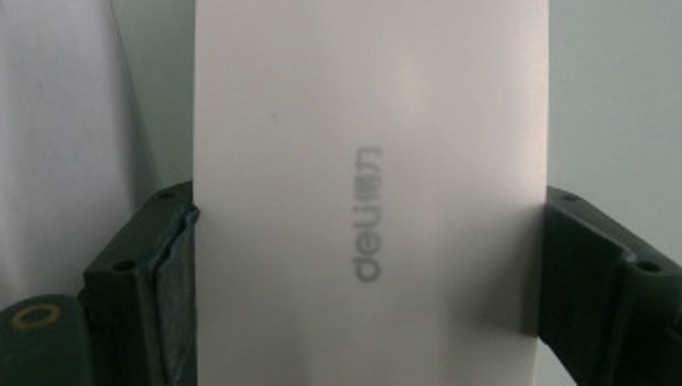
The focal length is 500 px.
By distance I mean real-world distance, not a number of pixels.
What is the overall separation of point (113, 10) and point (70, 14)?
0.012m

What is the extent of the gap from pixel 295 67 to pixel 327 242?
3.1 cm

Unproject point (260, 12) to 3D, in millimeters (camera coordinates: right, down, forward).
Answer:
(-14, -31, 87)

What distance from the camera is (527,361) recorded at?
8.9 centimetres

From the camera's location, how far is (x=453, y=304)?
0.088 meters

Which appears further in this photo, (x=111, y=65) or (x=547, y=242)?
(x=111, y=65)

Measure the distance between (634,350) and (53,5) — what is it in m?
0.123

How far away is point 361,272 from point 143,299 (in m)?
0.037

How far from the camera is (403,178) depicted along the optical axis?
87mm

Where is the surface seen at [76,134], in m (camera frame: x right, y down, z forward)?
(-0.055, -0.012, 0.101)

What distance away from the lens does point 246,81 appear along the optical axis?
86 millimetres

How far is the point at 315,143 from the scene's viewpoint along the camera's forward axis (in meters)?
0.087

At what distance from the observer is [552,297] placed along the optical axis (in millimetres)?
86

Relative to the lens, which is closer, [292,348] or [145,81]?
[292,348]

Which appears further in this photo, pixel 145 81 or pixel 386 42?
pixel 145 81

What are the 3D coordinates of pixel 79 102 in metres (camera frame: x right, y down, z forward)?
(-0.055, -0.019, 0.103)

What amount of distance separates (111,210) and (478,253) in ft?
0.248

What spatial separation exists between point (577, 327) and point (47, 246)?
0.093 m

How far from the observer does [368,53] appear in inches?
3.43

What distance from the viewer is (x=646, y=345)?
7.2 centimetres

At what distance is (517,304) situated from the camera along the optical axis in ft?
0.290
